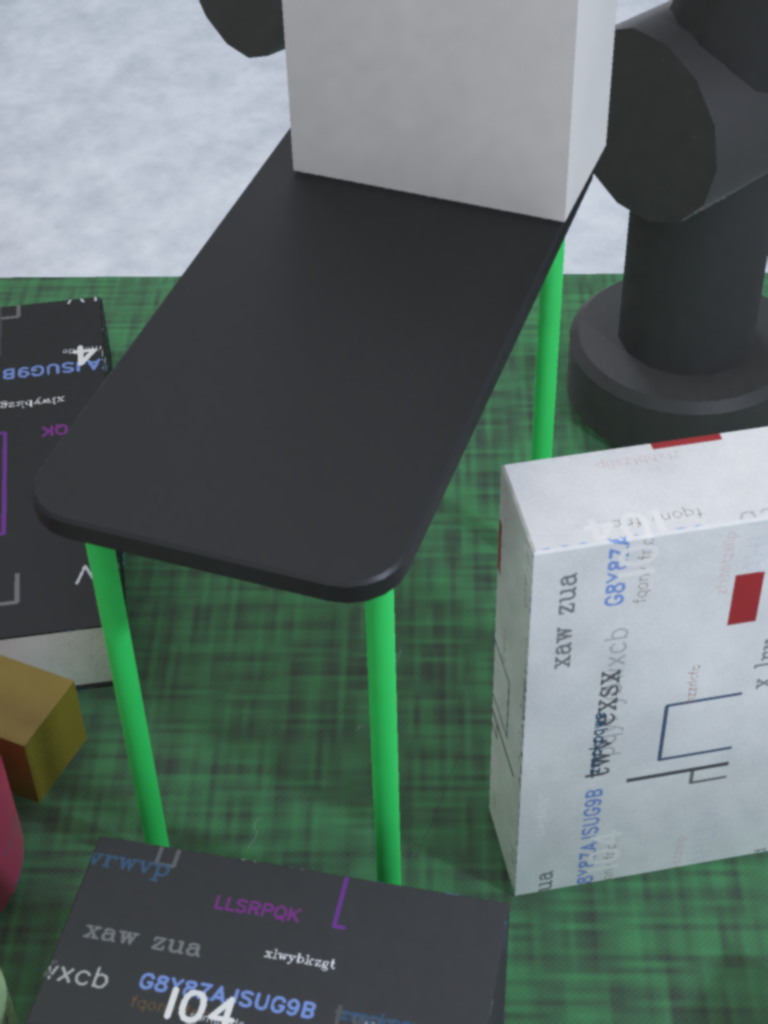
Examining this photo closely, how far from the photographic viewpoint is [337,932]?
496 millimetres

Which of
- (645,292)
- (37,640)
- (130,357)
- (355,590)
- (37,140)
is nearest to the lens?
(355,590)

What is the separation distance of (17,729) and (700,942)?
9.88 inches

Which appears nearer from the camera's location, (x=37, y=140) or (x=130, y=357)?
(x=130, y=357)

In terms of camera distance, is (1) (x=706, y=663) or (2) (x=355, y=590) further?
(1) (x=706, y=663)

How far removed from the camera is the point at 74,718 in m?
0.633

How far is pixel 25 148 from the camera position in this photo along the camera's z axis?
2.494 metres

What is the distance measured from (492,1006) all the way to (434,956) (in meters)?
0.022

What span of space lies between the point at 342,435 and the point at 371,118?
5.12 inches

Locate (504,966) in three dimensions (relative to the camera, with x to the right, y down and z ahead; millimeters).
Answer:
(37, 138, 515)

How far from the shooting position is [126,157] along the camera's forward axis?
2.470 metres

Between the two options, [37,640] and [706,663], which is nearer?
[706,663]

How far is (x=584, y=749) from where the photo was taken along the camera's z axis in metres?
0.541

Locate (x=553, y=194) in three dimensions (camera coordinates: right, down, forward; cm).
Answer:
(5.5, -10.2, 54.5)

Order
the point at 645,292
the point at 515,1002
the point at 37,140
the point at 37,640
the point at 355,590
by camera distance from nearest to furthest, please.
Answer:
the point at 355,590, the point at 515,1002, the point at 37,640, the point at 645,292, the point at 37,140

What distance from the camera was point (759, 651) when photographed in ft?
1.720

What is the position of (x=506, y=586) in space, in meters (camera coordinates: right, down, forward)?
(0.038, 0.023, 0.523)

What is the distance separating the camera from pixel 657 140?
658 mm

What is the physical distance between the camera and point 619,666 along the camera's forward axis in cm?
51.6

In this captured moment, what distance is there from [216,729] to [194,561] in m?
0.214

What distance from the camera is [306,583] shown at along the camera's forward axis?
43.8cm

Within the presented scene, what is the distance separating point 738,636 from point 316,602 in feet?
0.738

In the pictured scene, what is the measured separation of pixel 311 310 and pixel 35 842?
228 mm
